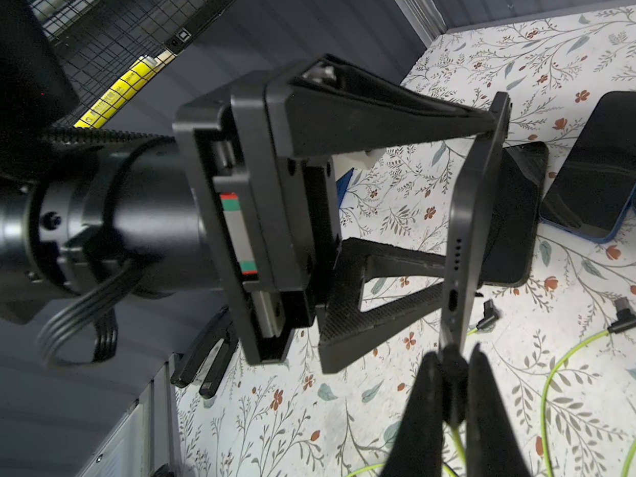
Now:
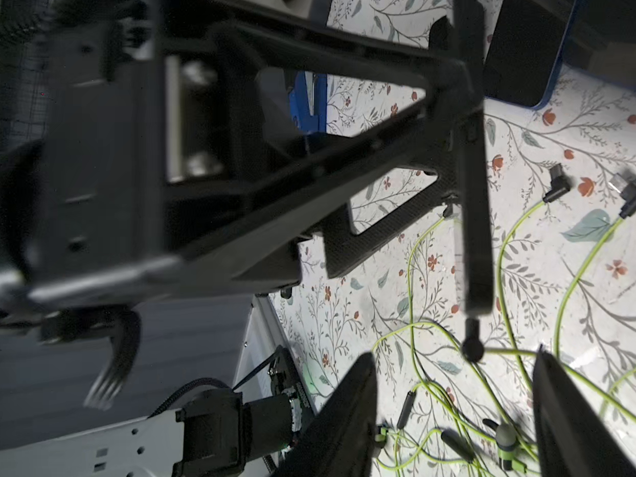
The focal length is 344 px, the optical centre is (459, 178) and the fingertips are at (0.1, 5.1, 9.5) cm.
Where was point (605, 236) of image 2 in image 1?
out of view
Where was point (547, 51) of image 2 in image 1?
[615, 196]
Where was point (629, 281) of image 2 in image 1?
out of view
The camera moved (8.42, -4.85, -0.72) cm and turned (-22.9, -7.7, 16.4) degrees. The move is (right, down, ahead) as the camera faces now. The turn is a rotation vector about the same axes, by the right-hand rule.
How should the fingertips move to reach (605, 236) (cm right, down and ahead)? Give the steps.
In image 1: out of view, so can't triangulate
Estimated depth ~ 20.6 cm
Right of the camera ~ 8.8 cm
Down from the camera ~ 3.3 cm
From the fingertips = (right, down, depth) - fingertips = (8.8, 3.3, 20.6) - (0.1, 5.1, 9.5) = (8.7, -1.8, 11.1) cm
Is that point where the fingertips would close? no
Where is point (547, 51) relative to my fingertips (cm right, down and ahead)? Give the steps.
In image 1: (615, 196)
Lens distortion: small
Corrected for the turn = (615, 196) rotated by (22.9, 7.7, -16.4) degrees = (670, -12)
Parallax in x = 670 - 547 = 123 px
Pixels from centre = 670 - 459 = 211 px
Depth = (focal length * move right - pixels from centre * move ahead) / parallax = (344 * 8.42 - 211 * (-0.72)) / 123 = (2896.48 - (-151.92)) / 123 = 3048.4 / 123 = 24.8 cm
Right of the camera ~ 6.4 cm
Down from the camera ~ -8.5 cm
From the fingertips = (right, down, depth) - fingertips = (6.4, -8.5, 24.8) - (0.1, 5.1, 9.5) = (6.3, -13.6, 15.3) cm
Is that point where the fingertips would close? no
